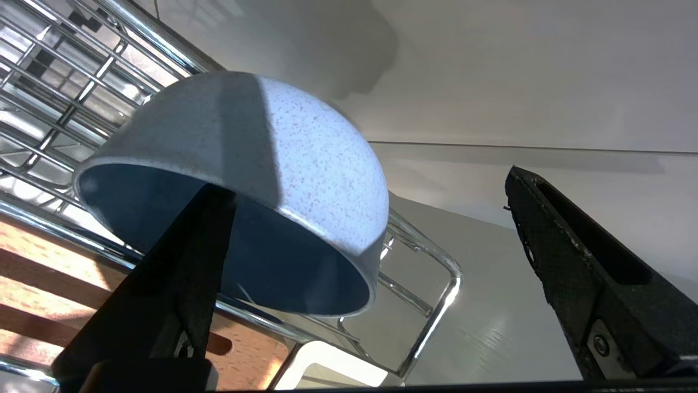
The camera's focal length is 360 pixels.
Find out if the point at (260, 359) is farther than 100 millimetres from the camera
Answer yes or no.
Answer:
yes
